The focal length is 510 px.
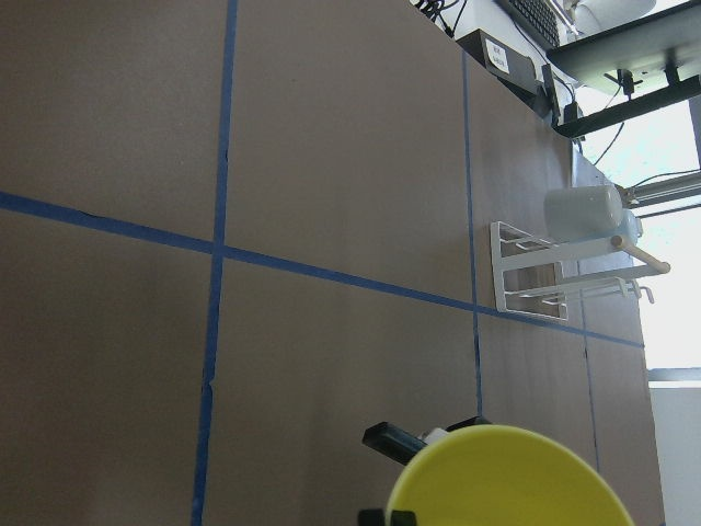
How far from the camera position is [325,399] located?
45.9 cm

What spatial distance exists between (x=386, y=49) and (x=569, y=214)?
0.322 m

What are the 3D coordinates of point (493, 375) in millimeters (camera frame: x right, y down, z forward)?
(192, 147, 686)

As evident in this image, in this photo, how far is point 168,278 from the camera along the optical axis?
36.8cm

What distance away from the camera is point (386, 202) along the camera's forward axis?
0.572m

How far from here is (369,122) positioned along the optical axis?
1.881 ft

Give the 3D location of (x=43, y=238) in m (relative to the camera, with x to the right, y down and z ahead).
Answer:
(-0.189, -0.017, 0.313)

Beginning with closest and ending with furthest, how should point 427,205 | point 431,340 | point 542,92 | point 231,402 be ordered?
point 231,402, point 431,340, point 427,205, point 542,92

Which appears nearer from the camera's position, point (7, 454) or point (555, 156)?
point (7, 454)

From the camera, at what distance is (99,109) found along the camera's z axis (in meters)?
0.351

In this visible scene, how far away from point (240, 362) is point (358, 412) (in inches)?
5.68

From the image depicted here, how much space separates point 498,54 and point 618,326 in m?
0.633

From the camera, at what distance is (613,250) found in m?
0.638

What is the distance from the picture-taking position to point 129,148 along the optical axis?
14.26 inches

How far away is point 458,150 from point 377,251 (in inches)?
9.99

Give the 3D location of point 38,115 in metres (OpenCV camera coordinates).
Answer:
(-0.198, -0.095, 0.322)

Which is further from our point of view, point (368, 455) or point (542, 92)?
point (542, 92)

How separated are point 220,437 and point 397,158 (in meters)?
0.371

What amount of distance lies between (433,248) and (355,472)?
11.11 inches

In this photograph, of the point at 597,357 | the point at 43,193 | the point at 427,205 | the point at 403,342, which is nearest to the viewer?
the point at 43,193

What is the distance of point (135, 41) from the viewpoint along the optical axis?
1.242 feet

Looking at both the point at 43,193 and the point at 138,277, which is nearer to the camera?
the point at 43,193

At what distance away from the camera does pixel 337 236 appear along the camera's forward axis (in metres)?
0.506
